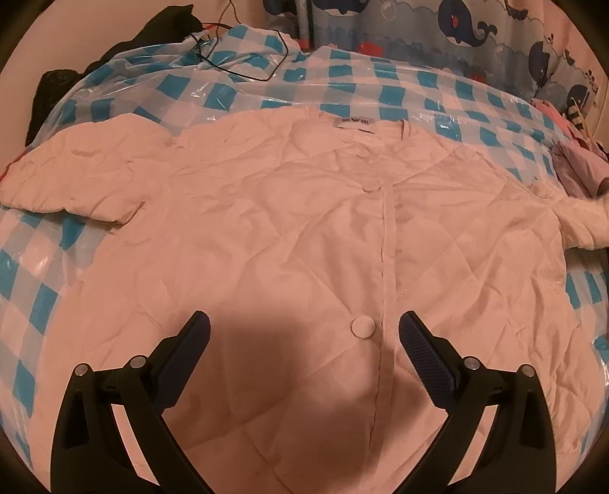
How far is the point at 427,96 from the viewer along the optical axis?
392mm

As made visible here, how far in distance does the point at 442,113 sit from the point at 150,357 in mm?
557

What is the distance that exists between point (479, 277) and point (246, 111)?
391mm

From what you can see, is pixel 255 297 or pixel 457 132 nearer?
pixel 255 297

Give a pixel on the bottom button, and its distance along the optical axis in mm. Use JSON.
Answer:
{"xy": [362, 326], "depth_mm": 139}

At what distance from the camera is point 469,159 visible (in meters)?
0.274

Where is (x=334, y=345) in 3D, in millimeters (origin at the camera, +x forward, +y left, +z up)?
(134, -19, -60)

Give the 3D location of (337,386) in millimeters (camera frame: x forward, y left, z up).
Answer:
(119, -20, -81)

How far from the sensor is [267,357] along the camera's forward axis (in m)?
0.129

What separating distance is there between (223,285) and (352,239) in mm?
101

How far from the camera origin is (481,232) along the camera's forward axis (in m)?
0.181

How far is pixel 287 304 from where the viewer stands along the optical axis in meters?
0.150

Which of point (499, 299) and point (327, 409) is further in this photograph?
point (499, 299)

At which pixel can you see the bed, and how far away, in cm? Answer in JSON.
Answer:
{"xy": [380, 87], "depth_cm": 39.0}

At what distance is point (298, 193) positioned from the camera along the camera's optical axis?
0.217 metres

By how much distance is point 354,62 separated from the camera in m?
0.443

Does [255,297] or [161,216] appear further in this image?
[161,216]

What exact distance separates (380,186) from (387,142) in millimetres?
129

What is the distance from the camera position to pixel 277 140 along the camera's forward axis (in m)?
0.287
